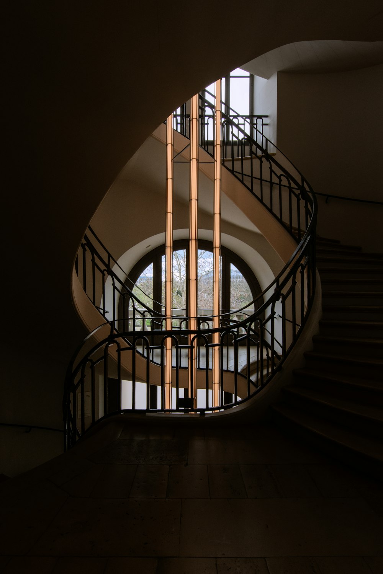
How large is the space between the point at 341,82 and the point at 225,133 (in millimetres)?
2566

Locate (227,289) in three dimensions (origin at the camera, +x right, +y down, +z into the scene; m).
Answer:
(0.96, 0.07, 9.15)

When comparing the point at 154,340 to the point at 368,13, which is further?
the point at 154,340

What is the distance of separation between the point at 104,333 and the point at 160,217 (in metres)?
3.39

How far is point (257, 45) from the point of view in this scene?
2158 mm

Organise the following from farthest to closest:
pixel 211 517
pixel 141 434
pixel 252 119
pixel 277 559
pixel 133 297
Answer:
pixel 252 119 > pixel 133 297 > pixel 141 434 > pixel 211 517 > pixel 277 559

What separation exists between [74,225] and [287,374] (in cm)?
245

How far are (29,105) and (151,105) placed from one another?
778 millimetres

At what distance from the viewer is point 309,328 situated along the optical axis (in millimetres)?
3584

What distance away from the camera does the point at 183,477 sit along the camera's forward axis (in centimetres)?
230

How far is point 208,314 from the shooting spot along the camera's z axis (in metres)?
8.68

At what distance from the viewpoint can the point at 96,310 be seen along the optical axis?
15.9ft

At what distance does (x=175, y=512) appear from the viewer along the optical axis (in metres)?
1.93

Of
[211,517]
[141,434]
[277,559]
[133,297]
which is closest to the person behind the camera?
[277,559]

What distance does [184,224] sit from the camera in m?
7.80

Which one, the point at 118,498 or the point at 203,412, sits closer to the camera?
the point at 118,498

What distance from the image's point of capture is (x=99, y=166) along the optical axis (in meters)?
2.63

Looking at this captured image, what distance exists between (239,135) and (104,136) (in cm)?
644

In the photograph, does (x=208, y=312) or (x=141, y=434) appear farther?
(x=208, y=312)

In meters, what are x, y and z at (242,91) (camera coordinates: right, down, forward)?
(1.30, -4.99, 8.71)

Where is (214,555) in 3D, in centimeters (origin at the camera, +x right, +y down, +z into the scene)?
(11, 127, 162)

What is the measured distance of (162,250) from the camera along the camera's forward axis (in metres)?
8.98

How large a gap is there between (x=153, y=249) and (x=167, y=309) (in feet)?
15.8
